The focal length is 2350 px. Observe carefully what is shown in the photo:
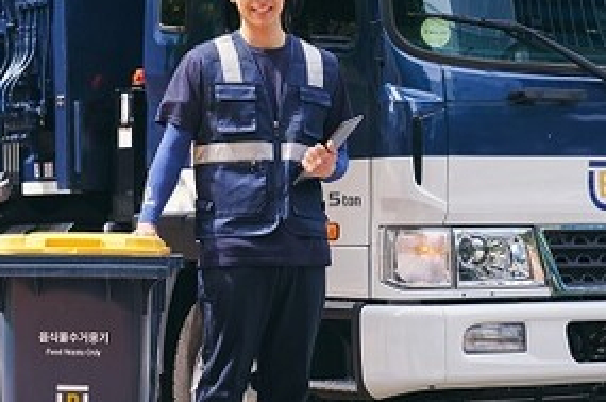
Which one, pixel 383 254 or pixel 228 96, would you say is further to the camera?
pixel 383 254

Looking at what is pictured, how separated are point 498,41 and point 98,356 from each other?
9.41 ft

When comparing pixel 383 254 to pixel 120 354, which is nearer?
pixel 120 354

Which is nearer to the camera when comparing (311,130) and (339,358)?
(311,130)

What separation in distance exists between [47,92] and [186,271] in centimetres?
134

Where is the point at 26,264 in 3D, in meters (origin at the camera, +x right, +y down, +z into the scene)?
(-0.80, 0.18, 6.79)

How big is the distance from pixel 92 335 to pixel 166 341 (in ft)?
10.4

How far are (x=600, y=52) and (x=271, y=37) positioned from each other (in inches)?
83.7

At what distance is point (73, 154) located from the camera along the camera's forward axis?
10.4 metres

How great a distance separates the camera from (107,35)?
10.5m

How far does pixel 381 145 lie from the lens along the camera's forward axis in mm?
8905

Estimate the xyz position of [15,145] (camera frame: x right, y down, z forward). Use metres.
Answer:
(-1.34, -0.26, 10.93)

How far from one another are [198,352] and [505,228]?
146 centimetres

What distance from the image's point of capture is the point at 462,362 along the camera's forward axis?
885cm

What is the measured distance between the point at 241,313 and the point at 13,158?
3722mm

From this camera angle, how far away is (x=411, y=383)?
28.9ft

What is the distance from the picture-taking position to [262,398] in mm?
7745

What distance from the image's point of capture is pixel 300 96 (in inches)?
298

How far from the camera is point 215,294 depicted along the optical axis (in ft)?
24.6

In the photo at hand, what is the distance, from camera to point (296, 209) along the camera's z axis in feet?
24.7

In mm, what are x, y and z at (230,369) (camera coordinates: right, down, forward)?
(-230, 535, 7494)

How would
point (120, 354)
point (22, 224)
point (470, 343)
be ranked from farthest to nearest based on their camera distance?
point (22, 224) → point (470, 343) → point (120, 354)

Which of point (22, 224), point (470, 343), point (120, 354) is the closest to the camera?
point (120, 354)
